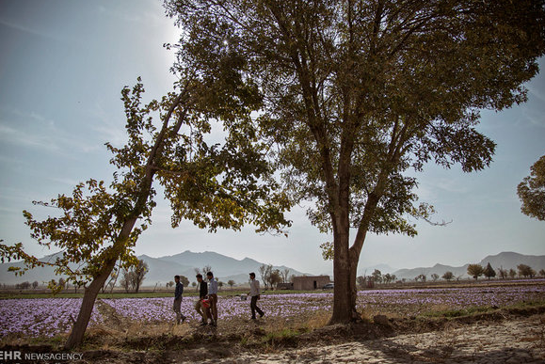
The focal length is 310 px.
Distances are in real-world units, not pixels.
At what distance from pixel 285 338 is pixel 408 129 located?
9444 millimetres

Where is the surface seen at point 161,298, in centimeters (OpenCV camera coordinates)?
(-1291, 1354, 3631)

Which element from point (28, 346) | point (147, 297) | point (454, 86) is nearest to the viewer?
point (28, 346)

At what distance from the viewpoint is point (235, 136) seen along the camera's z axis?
490 inches

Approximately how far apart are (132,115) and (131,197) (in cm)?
299

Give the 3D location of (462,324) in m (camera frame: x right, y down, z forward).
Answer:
(6.81, 5.12, 11.32)

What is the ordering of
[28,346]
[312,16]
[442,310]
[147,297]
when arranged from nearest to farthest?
[28,346]
[312,16]
[442,310]
[147,297]

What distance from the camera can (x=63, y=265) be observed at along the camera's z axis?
841 cm

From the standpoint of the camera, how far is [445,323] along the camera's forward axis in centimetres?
1144

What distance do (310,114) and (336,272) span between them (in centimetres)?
617

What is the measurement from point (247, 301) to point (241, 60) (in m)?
24.0

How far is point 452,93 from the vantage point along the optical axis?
9507 millimetres

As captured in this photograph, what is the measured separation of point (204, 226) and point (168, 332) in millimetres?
3683

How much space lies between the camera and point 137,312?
19.1 meters

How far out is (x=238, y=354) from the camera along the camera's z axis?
8.16 metres

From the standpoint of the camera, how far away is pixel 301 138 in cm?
1331

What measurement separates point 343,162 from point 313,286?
59339 mm

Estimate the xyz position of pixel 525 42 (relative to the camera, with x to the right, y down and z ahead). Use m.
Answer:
(7.46, -4.11, 9.36)

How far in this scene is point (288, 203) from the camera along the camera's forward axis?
35.0ft

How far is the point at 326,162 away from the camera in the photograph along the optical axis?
12.3m

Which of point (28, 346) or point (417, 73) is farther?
point (417, 73)

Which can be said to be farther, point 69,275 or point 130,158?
point 130,158
